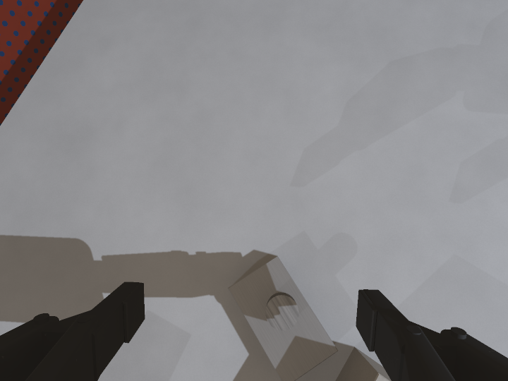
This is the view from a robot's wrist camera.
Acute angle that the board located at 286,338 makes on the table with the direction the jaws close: 56°
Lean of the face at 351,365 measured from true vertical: 0°
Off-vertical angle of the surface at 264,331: 90°
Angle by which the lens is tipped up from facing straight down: 14°
